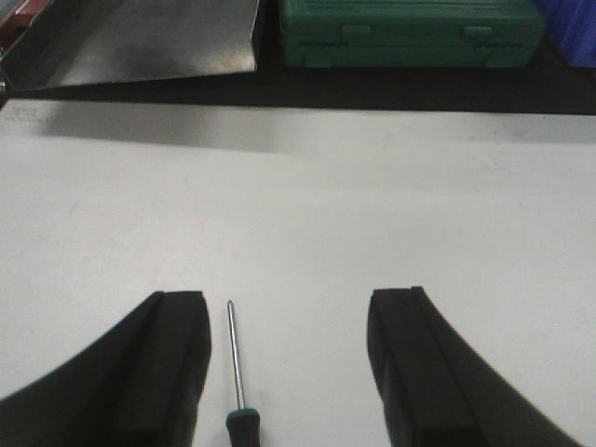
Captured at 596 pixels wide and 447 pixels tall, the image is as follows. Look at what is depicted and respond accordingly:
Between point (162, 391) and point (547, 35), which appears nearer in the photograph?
point (162, 391)

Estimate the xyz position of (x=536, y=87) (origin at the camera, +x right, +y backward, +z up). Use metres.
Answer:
(0.343, -0.643, 0.162)

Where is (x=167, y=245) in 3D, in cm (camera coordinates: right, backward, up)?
(-12.4, -47.1, -4.2)

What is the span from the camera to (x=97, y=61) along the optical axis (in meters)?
0.590

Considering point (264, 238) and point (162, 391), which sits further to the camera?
point (264, 238)

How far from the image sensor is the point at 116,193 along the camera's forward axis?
0.517 metres

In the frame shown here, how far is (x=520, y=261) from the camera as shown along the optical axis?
467 millimetres

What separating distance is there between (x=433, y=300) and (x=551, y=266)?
13.2cm

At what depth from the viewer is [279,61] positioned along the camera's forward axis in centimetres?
64.2

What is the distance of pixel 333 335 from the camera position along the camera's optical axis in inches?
16.02

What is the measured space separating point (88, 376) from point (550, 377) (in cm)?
41.5

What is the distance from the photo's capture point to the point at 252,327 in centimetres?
41.1

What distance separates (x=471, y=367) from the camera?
8.1 centimetres

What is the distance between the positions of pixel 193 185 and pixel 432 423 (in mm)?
480

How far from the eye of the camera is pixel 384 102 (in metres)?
0.639

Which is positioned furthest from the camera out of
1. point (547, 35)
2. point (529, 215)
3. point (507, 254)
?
point (547, 35)

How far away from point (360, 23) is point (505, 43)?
0.195 metres

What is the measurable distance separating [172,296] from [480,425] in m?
0.068

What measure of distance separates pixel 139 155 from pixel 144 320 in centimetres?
49.9

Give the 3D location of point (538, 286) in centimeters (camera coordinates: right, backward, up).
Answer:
(24.1, -44.8, -8.0)

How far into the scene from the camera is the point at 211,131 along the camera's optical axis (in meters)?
0.598

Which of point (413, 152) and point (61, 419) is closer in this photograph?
point (61, 419)

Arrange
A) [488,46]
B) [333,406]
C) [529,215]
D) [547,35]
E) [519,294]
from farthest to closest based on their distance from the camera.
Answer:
[547,35] → [488,46] → [529,215] → [519,294] → [333,406]
